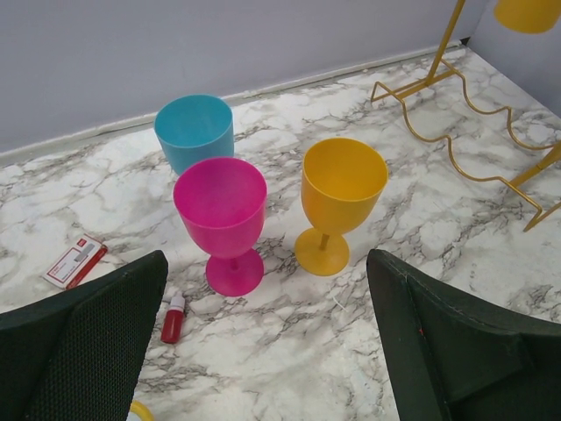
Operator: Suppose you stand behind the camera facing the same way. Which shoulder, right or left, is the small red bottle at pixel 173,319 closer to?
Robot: left
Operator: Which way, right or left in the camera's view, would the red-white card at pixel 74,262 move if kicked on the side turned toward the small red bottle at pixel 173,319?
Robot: left
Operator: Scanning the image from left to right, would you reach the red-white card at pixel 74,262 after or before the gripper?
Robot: before
